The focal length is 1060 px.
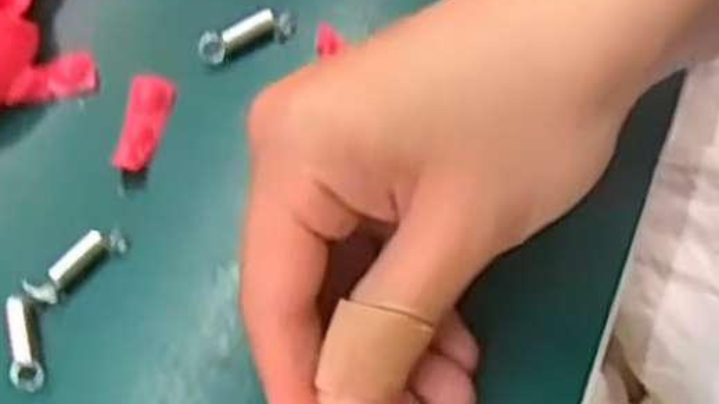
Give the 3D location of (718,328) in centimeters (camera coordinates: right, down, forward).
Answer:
(12.4, 4.4, 36.3)

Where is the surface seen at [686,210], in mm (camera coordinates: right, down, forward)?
(123, 3, 396)

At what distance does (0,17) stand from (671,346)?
0.24 metres

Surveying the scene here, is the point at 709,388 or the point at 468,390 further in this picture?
the point at 709,388

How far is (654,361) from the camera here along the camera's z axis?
0.36 metres

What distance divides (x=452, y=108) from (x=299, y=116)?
0.03 m

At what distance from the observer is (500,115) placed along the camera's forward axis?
0.689 feet

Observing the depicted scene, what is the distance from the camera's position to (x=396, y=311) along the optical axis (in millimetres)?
222

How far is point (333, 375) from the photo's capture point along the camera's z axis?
0.739 feet

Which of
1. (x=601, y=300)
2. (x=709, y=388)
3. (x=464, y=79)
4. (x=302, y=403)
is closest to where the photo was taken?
(x=464, y=79)

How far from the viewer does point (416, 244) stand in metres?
0.22

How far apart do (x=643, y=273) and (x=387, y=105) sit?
20.0 cm

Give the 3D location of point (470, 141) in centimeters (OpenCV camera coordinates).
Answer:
(2.2, -1.2, 21.0)

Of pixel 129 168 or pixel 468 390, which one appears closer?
pixel 468 390

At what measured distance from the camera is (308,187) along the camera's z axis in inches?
8.43

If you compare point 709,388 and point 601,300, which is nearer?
point 601,300

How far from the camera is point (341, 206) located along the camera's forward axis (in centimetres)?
21.9

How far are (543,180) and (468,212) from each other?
0.02 metres

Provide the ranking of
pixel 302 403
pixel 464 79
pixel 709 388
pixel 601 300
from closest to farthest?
pixel 464 79
pixel 302 403
pixel 601 300
pixel 709 388

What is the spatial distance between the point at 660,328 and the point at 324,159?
0.20 meters

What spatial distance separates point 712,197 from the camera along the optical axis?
0.39 metres

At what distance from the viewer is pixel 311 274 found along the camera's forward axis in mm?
224
